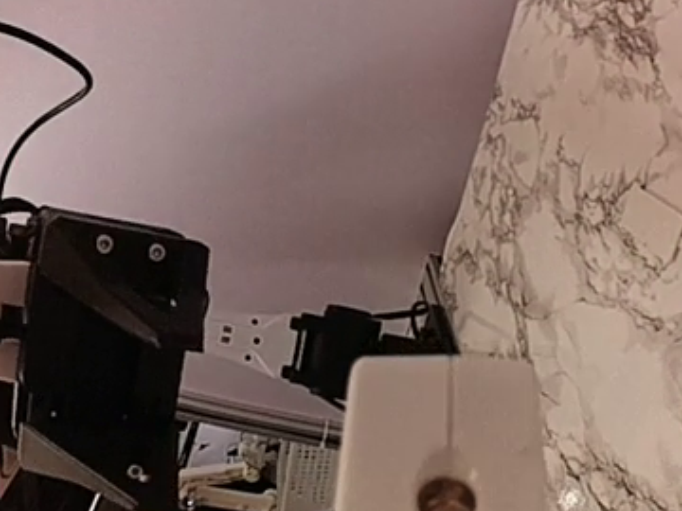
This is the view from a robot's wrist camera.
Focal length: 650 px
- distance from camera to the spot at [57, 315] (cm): 23
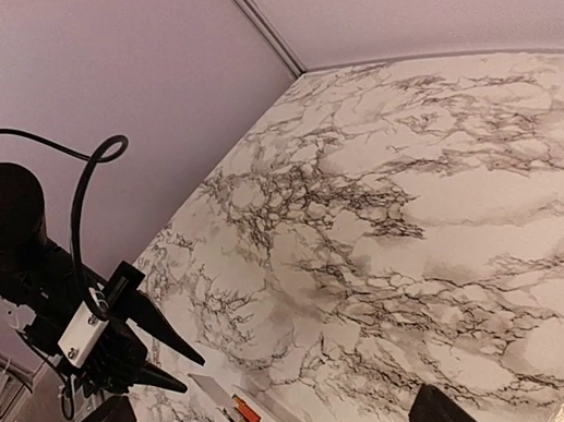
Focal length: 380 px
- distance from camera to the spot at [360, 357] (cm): 30
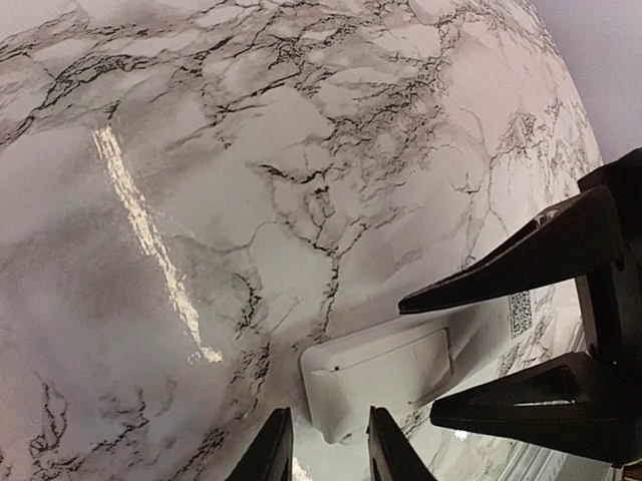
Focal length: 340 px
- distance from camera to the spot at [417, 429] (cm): 15
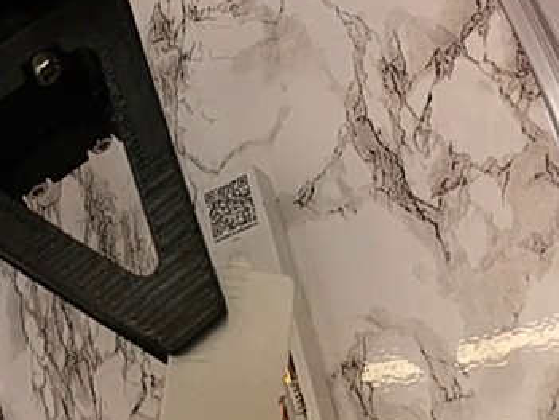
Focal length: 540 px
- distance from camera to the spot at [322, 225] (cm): 27
